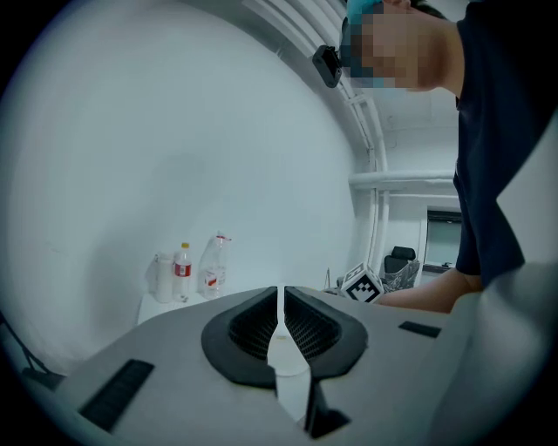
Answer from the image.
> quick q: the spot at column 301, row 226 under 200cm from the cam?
Yep
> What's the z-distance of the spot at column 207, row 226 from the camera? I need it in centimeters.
56.4
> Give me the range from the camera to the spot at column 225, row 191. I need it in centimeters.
61.5
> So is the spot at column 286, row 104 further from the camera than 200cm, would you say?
Nope
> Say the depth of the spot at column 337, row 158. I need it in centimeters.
152.6
